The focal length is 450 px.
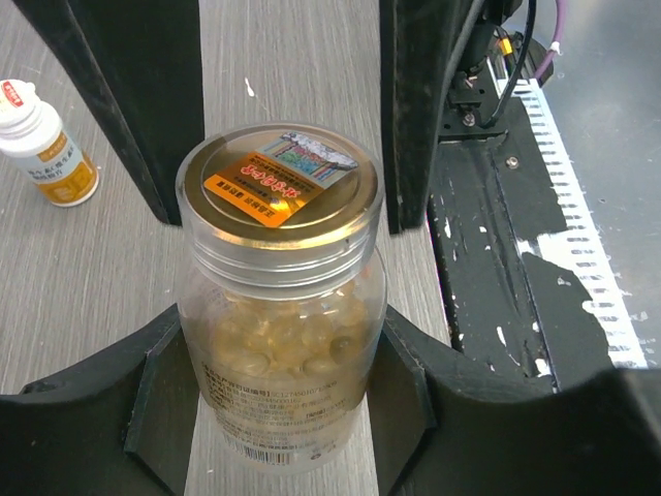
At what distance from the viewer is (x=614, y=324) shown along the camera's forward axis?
13.64 inches

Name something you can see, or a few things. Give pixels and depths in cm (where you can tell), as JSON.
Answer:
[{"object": "small white pill bottle", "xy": [37, 144], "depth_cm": 30.6}, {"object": "clear bottle", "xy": [281, 310]}]

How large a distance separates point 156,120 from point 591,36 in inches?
21.31

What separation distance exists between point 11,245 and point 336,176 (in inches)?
15.08

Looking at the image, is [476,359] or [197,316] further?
[476,359]

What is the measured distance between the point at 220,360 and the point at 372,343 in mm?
36

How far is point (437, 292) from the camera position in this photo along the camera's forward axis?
0.355 m

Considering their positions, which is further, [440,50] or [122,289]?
[122,289]

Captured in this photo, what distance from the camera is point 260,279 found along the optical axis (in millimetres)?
83

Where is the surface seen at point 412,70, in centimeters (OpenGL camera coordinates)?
(1.2, 2.5, -6.5)

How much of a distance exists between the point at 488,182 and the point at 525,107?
0.095m

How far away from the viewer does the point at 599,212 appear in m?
0.391

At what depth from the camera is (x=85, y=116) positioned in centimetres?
41.9

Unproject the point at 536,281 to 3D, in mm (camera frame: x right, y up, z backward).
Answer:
(157, -26, -358)

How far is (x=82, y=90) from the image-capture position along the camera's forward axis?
0.248 ft

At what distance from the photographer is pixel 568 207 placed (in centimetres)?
39.1

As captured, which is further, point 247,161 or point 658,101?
point 658,101

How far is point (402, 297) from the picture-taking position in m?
0.352
